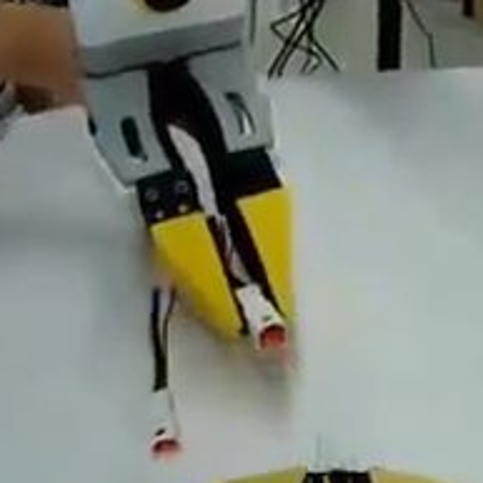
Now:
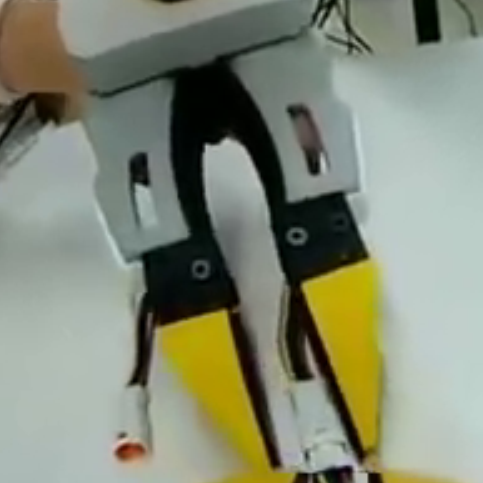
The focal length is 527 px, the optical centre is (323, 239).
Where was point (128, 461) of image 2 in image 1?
[158, 459]
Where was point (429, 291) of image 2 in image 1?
[403, 314]
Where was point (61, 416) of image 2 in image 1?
[88, 408]
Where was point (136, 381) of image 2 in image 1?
[160, 385]
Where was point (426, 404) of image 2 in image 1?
[405, 407]
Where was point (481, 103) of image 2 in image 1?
[444, 138]
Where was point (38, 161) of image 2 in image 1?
[17, 147]
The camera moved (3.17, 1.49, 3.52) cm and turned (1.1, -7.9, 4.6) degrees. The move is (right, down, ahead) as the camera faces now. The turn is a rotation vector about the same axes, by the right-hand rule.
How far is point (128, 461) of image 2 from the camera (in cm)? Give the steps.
Same point in image 1: (158, 459)
Lens distortion: too large to triangulate
Depth ≈ 14.5 cm
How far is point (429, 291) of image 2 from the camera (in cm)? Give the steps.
Same point in image 1: (403, 314)
Lens distortion: small
With the camera's turn undone = (403, 314) rotated by (-1.1, 7.9, -4.6) degrees = (486, 317)
Parallax in x = 486 - 429 = 57 px
Pixels from centre = 486 - 323 = 163 px
Depth = (focal length * move right - pixels from centre * move ahead) / parallax = (527 * 3.17 - 163 * 3.52) / 57 = (1670.59 - 573.76) / 57 = 1096.83 / 57 = 19.2 cm
